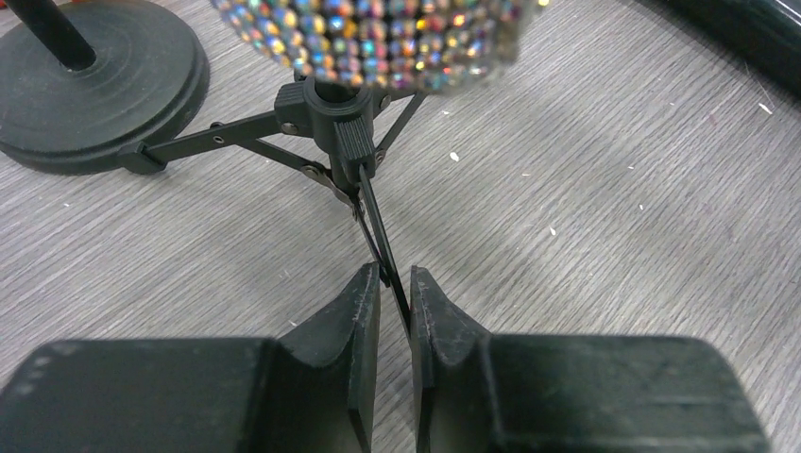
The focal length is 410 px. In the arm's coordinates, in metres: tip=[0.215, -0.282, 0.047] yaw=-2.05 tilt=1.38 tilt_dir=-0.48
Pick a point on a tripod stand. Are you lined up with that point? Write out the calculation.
Tripod stand: at (331, 113)
Where the gripper would land, going straight down: (391, 278)
Gap right in the image ≈ -0.019 m
Gap up in the image ≈ 0.036 m
Image right, in the arm's axes = (cos(yaw), sin(yaw)) = (cos(-2.05), sin(-2.05)) = (-0.461, -0.887)
Image up, in the arm's axes = (-sin(yaw), cos(yaw)) = (0.887, -0.461)
Move = gap right × image right + gap up × image up = -0.019 × (-0.461, -0.887) + 0.036 × (0.887, -0.461) = (0.041, 0.000) m
Goal = tip + move = (0.215, -0.282) + (0.041, 0.000) = (0.256, -0.282) m
Distance to move = √(0.041² + 0.000²) = 0.041 m
Lined up (within 0.02 m)? 0.041 ≥ 0.02, so no
